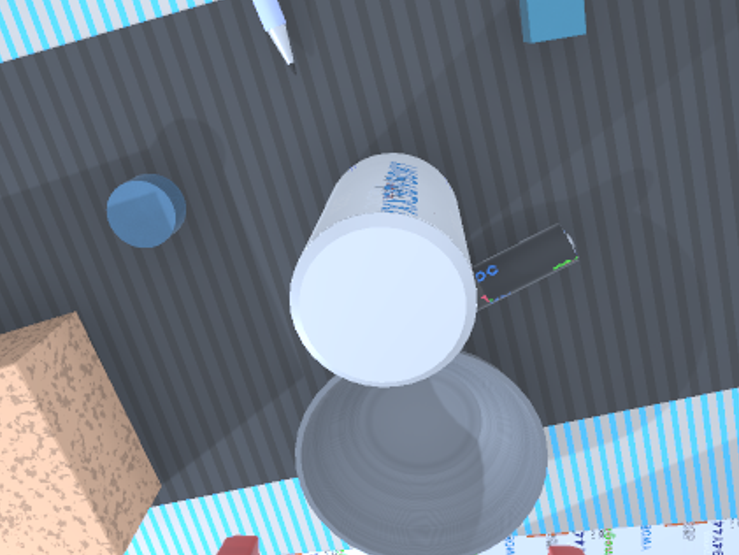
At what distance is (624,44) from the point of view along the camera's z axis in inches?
12.82

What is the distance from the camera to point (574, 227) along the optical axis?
14.06 inches

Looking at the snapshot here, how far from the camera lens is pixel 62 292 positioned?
0.387 metres

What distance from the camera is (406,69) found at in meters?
0.336

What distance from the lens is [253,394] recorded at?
0.401 m

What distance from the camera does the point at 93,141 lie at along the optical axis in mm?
357

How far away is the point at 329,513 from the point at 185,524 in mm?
108

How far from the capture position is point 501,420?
383 millimetres

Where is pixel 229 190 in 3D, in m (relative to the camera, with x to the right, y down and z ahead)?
(-0.071, -0.044, 0.362)

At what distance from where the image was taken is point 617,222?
355 millimetres

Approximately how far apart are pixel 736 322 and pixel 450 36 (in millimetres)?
210

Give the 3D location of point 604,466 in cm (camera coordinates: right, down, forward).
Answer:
(13.3, 10.7, 40.4)
